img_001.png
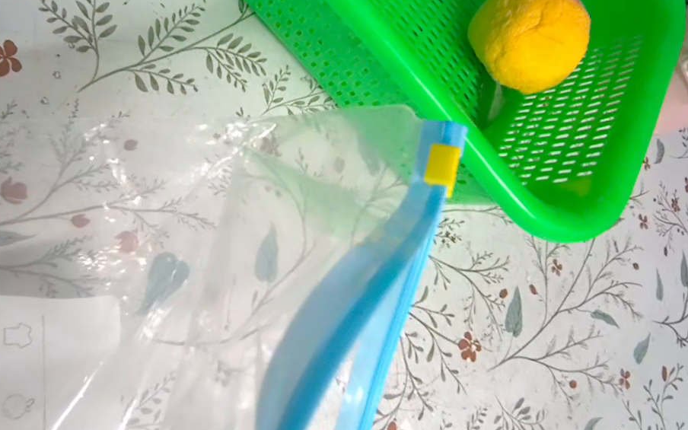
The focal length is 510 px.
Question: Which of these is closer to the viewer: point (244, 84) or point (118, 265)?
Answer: point (118, 265)

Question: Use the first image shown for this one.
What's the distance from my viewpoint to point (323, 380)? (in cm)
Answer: 8.8

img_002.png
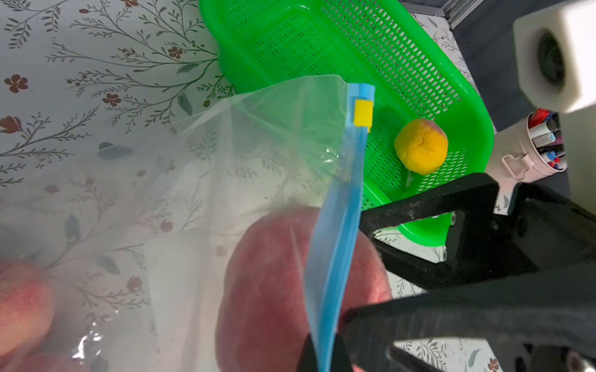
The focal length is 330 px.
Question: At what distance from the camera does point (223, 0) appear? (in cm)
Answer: 34.5

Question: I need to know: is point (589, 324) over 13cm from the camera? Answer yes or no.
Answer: no

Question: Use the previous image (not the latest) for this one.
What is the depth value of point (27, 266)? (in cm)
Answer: 20.9

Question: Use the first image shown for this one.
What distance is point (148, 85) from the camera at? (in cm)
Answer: 25.7

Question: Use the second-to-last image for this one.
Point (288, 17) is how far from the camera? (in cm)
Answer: 27.1

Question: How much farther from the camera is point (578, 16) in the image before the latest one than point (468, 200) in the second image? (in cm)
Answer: 19.2

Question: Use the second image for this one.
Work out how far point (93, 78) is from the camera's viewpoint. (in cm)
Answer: 35.2

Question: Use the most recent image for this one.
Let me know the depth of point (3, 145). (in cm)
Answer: 30.8

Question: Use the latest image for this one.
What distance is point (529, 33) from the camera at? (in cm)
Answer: 9.6

